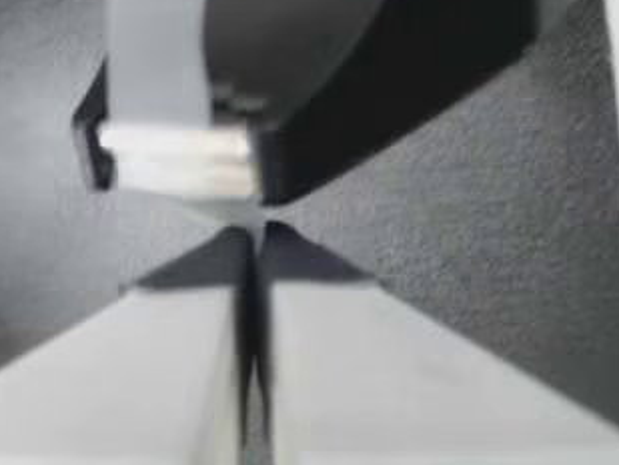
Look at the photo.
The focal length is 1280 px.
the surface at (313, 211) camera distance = 0.24 m
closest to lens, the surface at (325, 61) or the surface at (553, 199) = The surface at (325, 61)
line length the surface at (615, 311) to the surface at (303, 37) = 0.09 m
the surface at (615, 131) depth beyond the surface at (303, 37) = 0.05 m
